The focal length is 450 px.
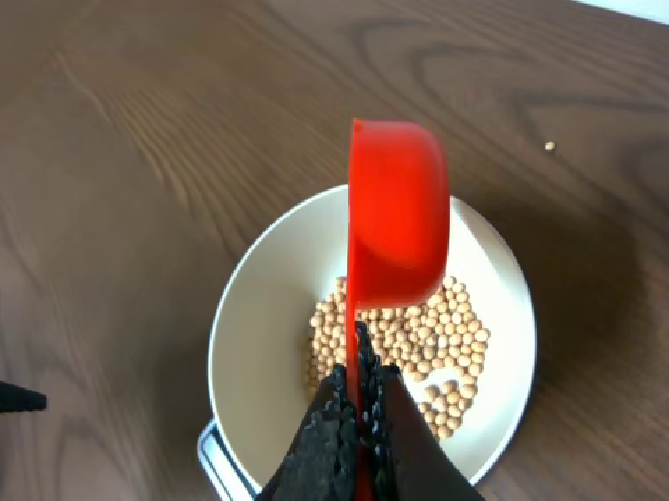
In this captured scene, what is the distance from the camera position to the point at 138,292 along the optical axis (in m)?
0.443

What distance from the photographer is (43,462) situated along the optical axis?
0.409 m

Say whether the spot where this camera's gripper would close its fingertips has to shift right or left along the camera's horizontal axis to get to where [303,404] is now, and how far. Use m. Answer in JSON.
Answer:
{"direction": "left", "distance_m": 0.022}

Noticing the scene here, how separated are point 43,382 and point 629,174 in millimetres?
536

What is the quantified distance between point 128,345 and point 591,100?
0.436 meters

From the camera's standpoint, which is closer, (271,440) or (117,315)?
(271,440)

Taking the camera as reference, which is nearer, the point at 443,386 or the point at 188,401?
the point at 443,386

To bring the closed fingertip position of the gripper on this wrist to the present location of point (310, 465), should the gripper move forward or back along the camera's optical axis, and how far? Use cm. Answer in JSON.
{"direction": "back", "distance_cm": 2.9}

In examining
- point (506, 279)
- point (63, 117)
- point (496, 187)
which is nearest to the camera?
point (506, 279)

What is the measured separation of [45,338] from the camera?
0.474m

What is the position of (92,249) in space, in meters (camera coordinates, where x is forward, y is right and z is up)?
(0.497, -0.262, 0.001)

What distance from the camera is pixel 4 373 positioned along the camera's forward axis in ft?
1.574

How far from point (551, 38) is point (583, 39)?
0.024 meters

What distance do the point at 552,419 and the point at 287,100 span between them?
0.366 meters

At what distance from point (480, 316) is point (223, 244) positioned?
0.825 feet

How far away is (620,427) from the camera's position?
0.242 meters

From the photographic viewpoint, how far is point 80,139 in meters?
0.599

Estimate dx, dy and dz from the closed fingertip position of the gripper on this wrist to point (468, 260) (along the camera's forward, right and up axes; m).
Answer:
(0.144, 0.069, 0.029)

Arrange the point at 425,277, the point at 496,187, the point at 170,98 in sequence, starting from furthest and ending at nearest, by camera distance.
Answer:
the point at 170,98 → the point at 496,187 → the point at 425,277

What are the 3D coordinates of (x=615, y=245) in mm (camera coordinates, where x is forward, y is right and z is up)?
(278, 177, 3)

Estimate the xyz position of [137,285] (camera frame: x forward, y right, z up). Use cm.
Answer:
(44.6, -19.2, -3.5)

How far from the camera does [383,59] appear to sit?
425 mm

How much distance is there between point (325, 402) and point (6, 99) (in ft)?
2.898

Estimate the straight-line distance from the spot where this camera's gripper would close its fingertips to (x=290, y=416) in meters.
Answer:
0.183

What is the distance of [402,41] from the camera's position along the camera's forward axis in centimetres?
42.5

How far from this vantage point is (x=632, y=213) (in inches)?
11.06

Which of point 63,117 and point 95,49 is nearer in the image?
point 63,117
